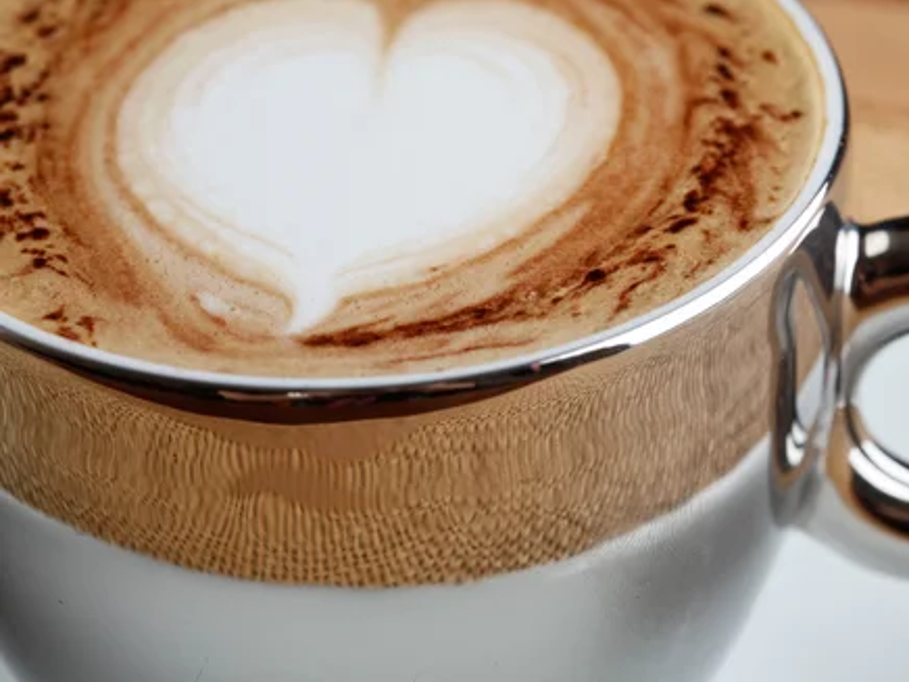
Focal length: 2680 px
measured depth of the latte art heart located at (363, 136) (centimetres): 24.0
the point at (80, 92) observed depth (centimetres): 24.7
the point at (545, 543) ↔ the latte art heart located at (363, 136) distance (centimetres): 4.3
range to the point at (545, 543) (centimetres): 22.0
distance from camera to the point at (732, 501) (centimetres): 23.2
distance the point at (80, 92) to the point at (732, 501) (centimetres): 7.1
